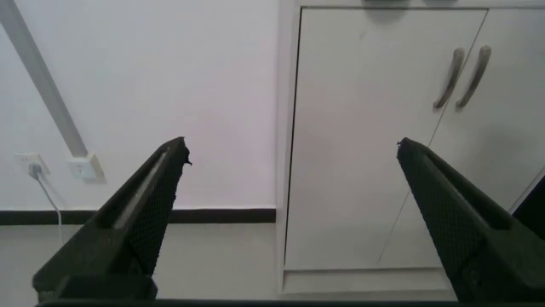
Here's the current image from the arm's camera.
1. How far away does point [406, 115] sit from the point where this was shot?
About 49.9 centimetres.
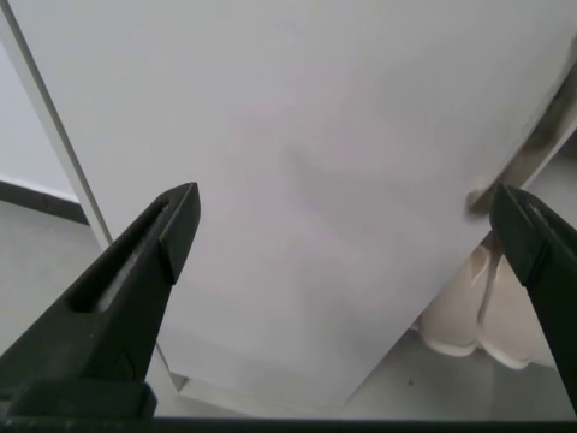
2. How far away does the door handle @ [552, 114] sit from the point where this was shot?
About 14.6 centimetres.
